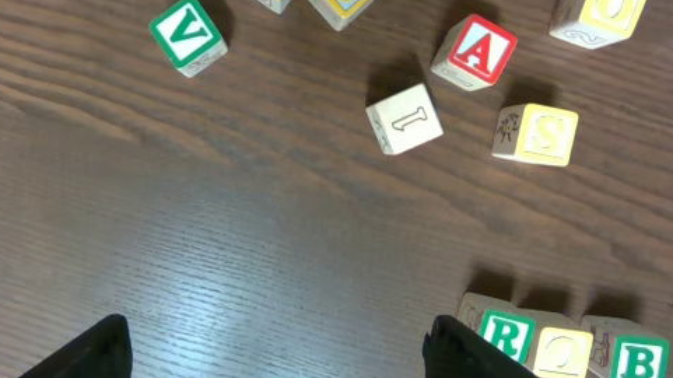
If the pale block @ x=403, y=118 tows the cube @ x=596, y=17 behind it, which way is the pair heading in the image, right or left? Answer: left
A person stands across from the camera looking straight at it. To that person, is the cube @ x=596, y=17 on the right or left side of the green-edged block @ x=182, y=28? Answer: left
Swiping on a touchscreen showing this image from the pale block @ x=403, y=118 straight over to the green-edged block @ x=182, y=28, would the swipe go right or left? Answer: left
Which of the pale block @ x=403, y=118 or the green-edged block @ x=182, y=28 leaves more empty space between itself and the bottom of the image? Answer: the green-edged block
